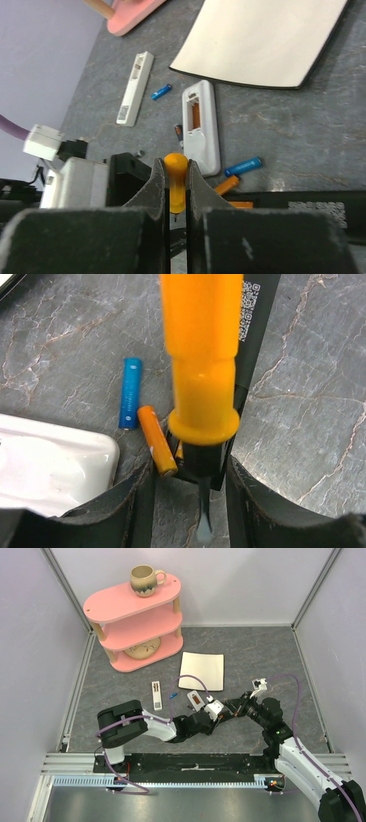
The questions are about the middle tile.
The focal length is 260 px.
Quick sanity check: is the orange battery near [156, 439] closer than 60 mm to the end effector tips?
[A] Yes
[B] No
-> A
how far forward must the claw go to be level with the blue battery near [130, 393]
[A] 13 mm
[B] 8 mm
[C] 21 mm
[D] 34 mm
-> D
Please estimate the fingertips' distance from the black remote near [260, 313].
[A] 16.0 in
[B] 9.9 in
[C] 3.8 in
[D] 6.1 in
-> C
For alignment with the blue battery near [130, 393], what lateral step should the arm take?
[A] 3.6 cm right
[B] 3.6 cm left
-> B
